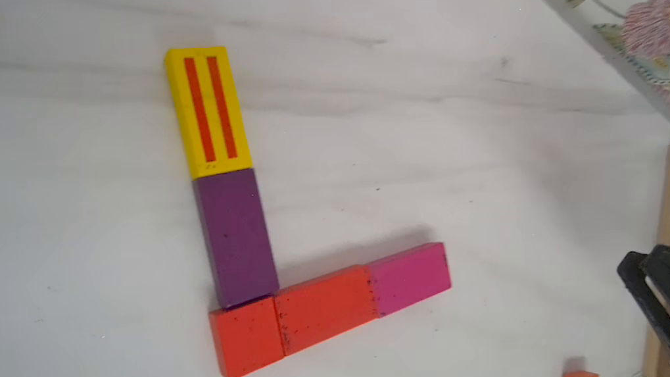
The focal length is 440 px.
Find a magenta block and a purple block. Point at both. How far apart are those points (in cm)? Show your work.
Magenta block: pixel (409, 278), depth ≈ 26.6 cm
Purple block: pixel (235, 236), depth ≈ 21.4 cm
Gap across the image ≈ 9.5 cm
Depth gap = 26.6 - 21.4 = 5.2 cm
Distance = √(gap across the image² + depth gap²) = √(9.5² + 5.2²) = 10.8 cm
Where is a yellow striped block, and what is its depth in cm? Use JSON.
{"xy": [206, 110], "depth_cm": 21.1}
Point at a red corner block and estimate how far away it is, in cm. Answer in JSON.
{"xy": [246, 336], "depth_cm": 21.2}
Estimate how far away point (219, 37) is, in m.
0.232
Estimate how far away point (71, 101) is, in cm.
19.5
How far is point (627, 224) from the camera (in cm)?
42.9
